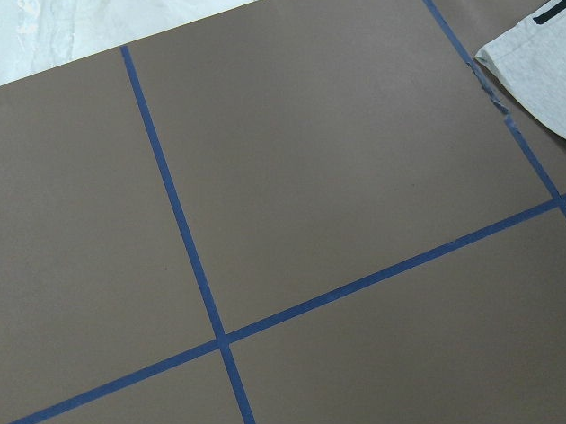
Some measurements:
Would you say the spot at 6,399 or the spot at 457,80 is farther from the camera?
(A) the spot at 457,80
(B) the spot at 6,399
(A)
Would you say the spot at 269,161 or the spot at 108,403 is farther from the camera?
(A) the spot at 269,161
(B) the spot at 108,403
(A)
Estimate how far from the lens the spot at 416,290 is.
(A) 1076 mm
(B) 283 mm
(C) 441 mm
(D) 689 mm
(C)
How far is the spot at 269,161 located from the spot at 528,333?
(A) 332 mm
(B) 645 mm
(A)
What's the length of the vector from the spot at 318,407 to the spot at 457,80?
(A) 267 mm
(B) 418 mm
(B)
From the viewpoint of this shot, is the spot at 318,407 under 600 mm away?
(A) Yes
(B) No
(A)
